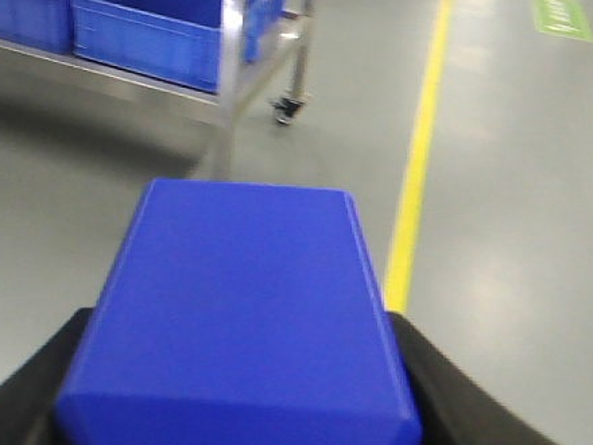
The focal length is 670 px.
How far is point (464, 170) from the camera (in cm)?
218.8
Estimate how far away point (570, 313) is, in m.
1.665
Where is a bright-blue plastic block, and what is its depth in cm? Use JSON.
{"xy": [241, 321], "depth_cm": 10.1}
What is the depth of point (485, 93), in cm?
271.2
